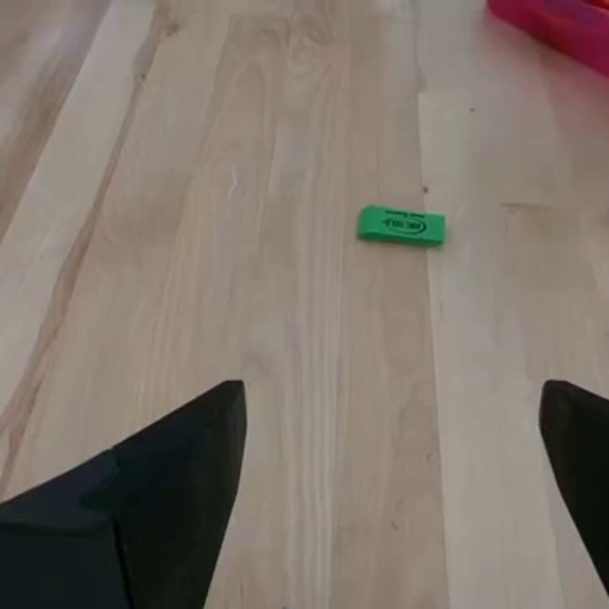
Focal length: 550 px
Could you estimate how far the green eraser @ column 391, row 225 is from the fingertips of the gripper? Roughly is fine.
Estimated at 21cm.
